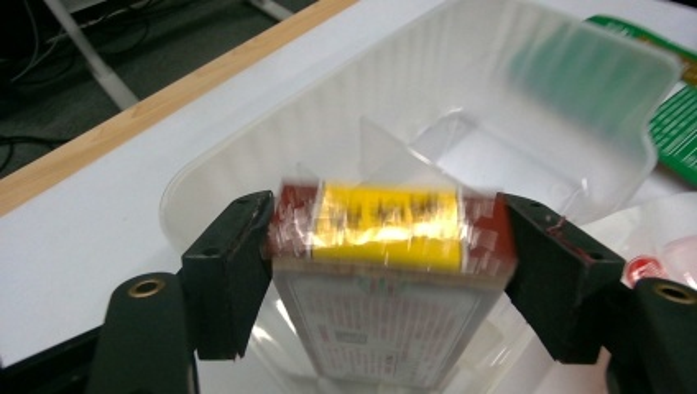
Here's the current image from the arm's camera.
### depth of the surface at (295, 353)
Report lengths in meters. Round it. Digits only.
0.22

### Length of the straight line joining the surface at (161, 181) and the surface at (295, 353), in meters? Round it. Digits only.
0.18

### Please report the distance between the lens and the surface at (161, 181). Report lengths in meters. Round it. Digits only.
0.30

